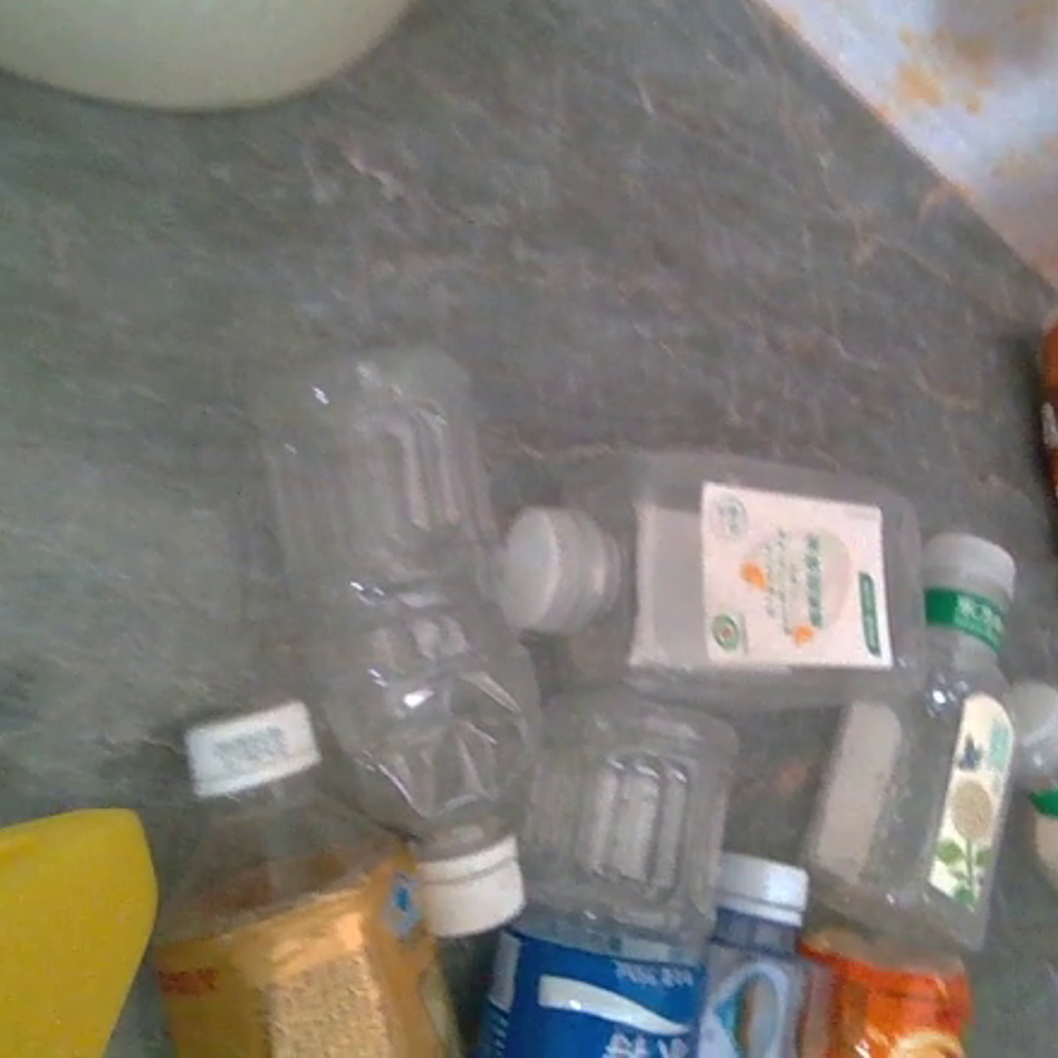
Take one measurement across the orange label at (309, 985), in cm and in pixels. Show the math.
True size ≈ 6.1 cm
Endpoints: (170, 1022), (434, 953)
Size in the image = √((434 - 170)² + (1022 - 953)²) = 273 px
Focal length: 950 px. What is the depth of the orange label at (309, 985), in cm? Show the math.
Distance = focal length · true size / size in the image = 950 · 6.1 / 273 = 21.2 cm
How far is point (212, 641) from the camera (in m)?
0.273
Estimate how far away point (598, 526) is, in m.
0.307
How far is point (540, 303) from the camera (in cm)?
35.9
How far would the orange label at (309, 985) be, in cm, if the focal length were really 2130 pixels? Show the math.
Distance = focal length · true size / size in the image = 2130 · 6.1 / 273 = 47.6 cm
